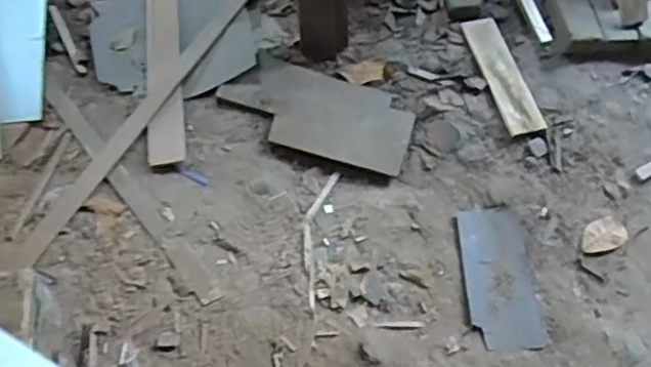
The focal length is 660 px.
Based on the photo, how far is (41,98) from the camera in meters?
1.819

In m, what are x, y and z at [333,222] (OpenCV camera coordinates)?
(0.020, 0.100, 1.692)

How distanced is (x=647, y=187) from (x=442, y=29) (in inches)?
28.21

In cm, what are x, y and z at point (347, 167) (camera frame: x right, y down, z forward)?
(5.9, -4.2, 177.2)

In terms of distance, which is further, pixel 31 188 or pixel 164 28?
pixel 164 28

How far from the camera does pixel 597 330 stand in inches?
60.73

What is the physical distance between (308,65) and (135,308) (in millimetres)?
802

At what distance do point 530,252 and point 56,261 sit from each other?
1.163 m

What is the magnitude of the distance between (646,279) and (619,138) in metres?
0.419

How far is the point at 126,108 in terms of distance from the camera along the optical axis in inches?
70.63

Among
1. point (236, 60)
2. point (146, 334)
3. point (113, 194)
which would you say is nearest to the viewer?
point (146, 334)

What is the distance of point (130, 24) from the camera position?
196.2cm

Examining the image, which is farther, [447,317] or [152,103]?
[152,103]

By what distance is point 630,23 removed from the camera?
189.6 centimetres

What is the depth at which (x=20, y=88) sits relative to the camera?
1807mm

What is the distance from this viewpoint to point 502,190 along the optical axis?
1767mm

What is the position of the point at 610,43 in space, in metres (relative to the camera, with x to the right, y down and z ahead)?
(0.819, -0.401, 1.908)

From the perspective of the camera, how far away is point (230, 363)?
4.881ft

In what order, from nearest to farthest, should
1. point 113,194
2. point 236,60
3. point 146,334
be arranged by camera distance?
1. point 146,334
2. point 113,194
3. point 236,60

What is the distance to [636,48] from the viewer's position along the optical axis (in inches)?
75.20

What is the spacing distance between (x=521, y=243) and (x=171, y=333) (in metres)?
0.890

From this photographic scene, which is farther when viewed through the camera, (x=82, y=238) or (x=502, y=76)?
(x=502, y=76)

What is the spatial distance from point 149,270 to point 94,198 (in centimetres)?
25.1
